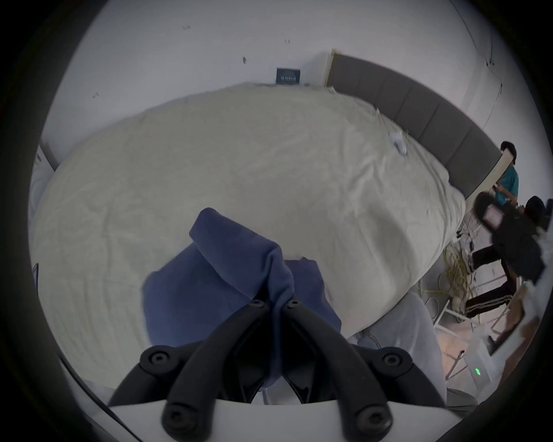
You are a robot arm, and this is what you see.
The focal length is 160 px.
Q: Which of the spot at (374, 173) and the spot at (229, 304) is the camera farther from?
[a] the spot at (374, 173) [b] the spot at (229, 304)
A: a
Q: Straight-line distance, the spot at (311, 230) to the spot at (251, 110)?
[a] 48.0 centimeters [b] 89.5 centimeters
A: a
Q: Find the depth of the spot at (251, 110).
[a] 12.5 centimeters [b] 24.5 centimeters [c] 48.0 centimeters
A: c
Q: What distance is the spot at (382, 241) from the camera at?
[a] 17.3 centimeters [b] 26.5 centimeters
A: b
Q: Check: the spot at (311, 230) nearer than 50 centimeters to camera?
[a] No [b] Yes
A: b
